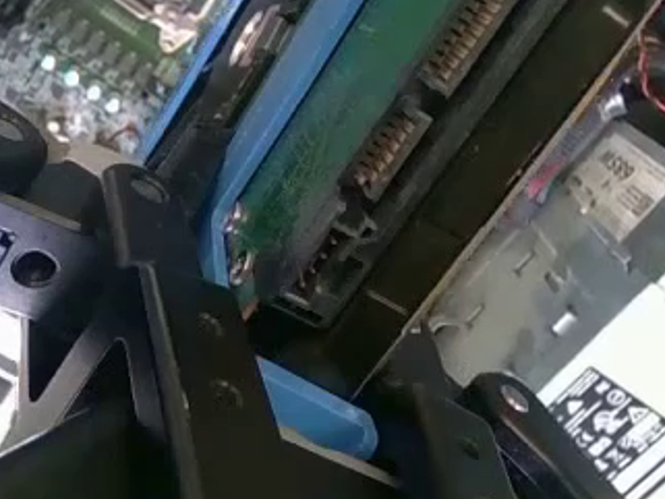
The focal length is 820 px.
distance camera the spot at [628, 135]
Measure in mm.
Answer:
Estimated at 424mm.
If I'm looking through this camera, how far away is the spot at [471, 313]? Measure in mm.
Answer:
The spot at [471, 313] sits about 448mm away.
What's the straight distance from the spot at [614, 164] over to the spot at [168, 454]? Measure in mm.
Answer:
That's roughly 381mm.
